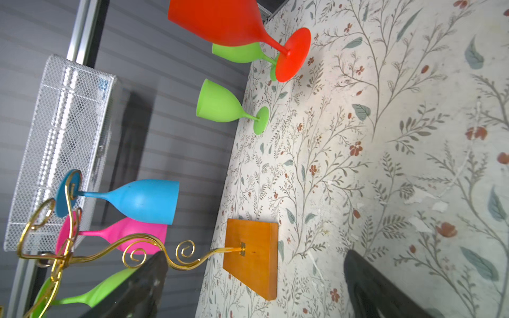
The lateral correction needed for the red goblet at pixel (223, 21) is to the left.
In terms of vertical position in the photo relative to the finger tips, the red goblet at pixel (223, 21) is further up.
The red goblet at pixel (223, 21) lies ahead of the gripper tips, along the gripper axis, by 17 cm.
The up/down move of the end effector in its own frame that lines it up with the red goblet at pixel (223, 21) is 13 cm up.
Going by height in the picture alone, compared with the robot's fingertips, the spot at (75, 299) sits lower.
